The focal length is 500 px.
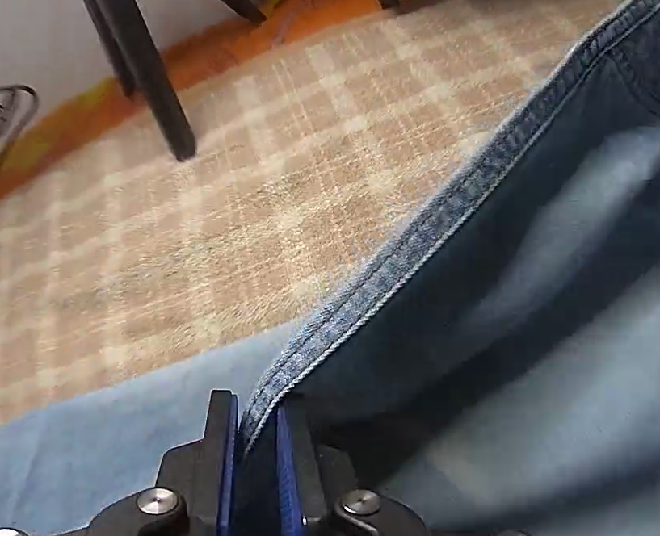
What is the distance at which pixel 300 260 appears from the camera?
0.674ft

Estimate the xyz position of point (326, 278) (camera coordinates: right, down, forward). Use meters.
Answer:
(-0.001, 0.004, 0.197)

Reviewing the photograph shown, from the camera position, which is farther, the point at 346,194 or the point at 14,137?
the point at 14,137

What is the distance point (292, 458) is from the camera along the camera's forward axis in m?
0.088

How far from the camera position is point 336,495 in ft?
0.259

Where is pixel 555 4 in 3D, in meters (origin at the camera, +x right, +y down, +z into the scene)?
(0.140, -0.151, 0.244)

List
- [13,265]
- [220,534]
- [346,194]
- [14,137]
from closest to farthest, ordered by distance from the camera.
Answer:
[220,534], [346,194], [13,265], [14,137]

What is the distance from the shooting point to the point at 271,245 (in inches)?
8.48

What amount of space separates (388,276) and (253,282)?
0.336ft

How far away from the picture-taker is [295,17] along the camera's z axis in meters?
0.313

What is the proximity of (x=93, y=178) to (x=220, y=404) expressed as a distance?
0.789 feet

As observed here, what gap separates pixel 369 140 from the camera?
23.0 cm

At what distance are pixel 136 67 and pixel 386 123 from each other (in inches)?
5.52

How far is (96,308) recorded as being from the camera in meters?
0.227

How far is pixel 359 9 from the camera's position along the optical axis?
294 millimetres

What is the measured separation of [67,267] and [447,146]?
0.685 ft

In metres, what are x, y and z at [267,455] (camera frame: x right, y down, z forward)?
(-0.013, 0.043, 0.108)

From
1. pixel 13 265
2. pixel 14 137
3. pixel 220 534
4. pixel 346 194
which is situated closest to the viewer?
pixel 220 534

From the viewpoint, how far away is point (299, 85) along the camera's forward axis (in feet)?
0.878

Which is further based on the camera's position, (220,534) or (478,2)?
(478,2)

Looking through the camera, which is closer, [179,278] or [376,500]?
[376,500]

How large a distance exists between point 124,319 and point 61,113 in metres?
0.243
